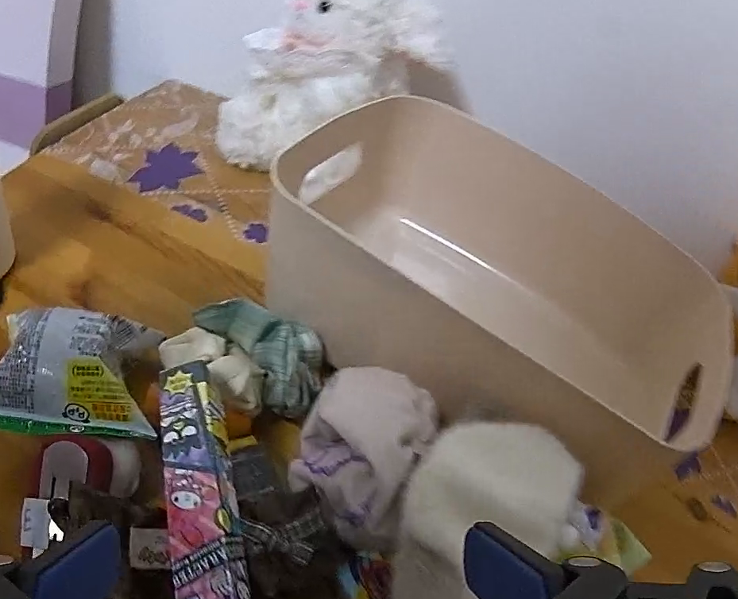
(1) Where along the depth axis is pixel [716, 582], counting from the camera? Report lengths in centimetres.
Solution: 7.4
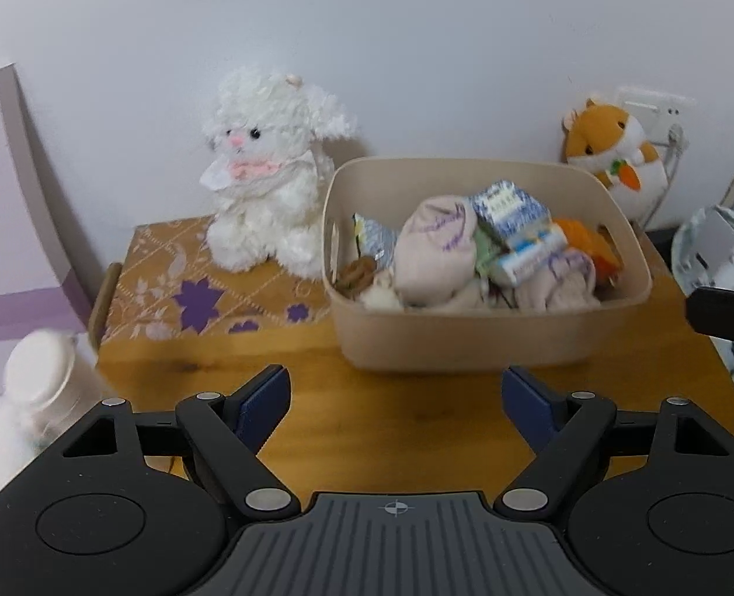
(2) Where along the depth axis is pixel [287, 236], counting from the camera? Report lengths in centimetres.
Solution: 44.9
